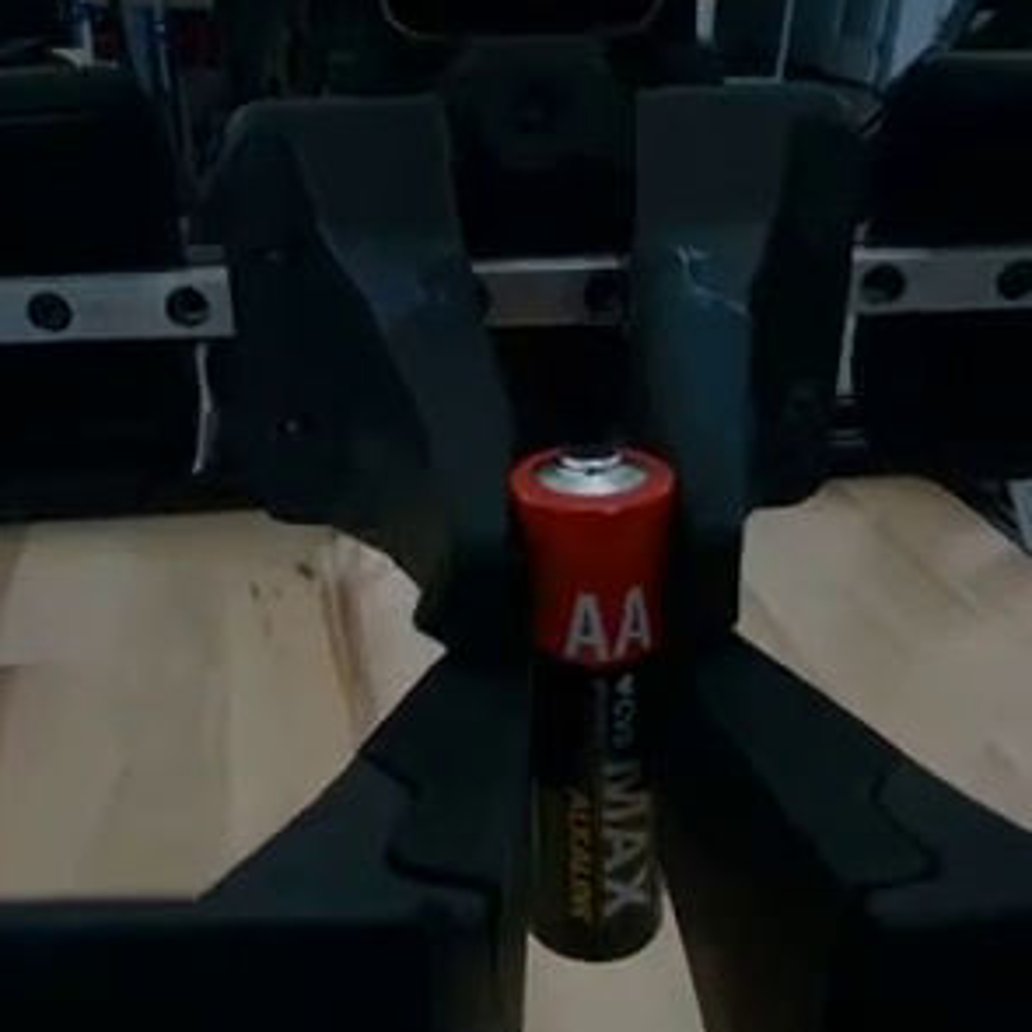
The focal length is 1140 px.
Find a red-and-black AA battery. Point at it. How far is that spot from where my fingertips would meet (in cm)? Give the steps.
Where the fingertips would meet: at (585, 663), depth: about 11.0 cm
Red-and-black AA battery: at (592, 495), depth: about 9.6 cm
Ahead = object depth - fingertip depth = 9.6 - 11.0 = -1.4 cm
Right of the fingertips: about -0.1 cm
Down from the fingertips: about -1.7 cm
Total distance = sqrt(ahead^2 + right^2 + down^2) = sqrt((-1.4)^2 + (-0.1)^2 + (-1.7)^2) = 2.2 cm
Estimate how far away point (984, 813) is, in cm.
6.6
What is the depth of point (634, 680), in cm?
9.7
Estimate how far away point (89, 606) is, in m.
0.477
